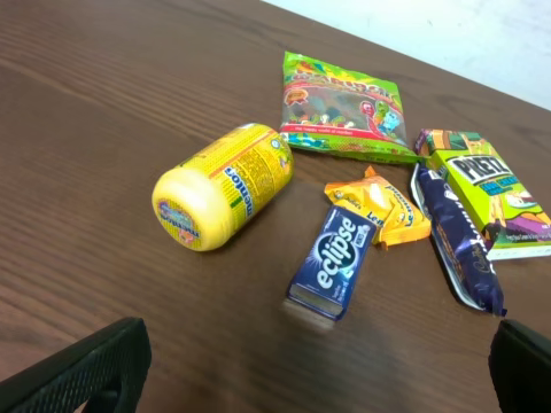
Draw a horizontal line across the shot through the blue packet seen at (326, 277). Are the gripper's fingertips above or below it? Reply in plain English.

The gripper's fingertips appear below the blue packet seen at (326, 277) in the shot.

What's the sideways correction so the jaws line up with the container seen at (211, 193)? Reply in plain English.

6.2 centimetres left or so.

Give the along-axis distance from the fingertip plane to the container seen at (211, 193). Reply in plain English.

13.1 centimetres or so.

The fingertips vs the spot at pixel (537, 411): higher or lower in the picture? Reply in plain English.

The fingertips are higher in the picture.

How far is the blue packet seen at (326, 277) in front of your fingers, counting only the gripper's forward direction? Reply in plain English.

12.4 centimetres.

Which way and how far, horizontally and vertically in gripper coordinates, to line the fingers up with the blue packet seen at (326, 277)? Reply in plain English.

The gripper should go 0.6 centimetres right and 7.3 centimetres down.

